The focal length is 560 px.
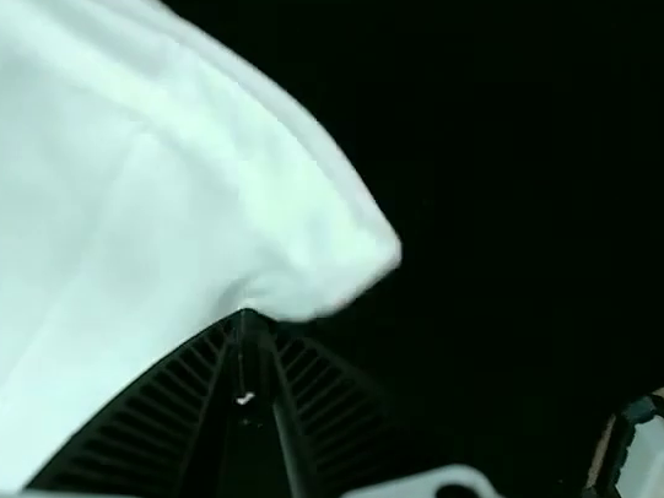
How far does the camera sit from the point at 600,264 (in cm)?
16.3

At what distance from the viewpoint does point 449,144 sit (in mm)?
143

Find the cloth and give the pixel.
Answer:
(108, 185)

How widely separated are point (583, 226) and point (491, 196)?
1.09 inches

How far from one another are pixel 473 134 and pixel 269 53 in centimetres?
5.4

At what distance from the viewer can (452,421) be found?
0.192 meters

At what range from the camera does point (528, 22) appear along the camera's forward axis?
13.0 centimetres

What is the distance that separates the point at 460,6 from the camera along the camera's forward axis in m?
0.127

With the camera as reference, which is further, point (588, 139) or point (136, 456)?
point (588, 139)

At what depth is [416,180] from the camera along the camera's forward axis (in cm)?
14.8

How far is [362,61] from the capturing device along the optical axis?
0.434ft

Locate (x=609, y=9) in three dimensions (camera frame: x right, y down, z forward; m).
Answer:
(0.062, -0.054, 0.129)

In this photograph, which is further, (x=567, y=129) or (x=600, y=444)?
(x=600, y=444)

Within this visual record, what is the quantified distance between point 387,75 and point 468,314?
0.076 m

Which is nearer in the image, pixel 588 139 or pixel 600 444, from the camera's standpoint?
pixel 588 139

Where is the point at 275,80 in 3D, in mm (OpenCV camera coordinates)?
(-13, -40, 131)

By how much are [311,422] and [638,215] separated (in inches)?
4.40

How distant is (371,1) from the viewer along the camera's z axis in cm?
12.6
